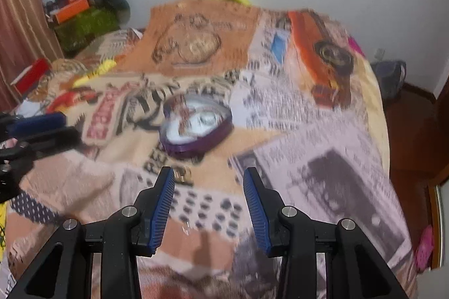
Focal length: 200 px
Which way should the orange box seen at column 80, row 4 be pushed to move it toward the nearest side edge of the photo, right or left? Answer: left
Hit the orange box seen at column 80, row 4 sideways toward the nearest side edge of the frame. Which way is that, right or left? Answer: left
